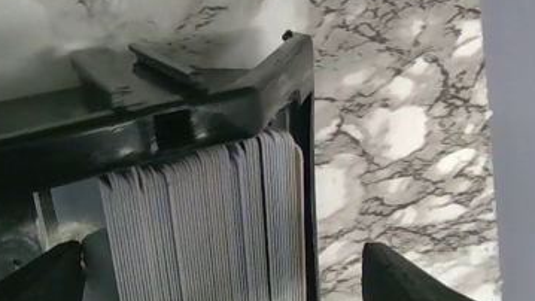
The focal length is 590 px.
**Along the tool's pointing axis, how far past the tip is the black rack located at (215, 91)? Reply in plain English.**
Moving straight along its axis, the tool tip reaches the level of the black rack located at (215, 91) after 7 mm.

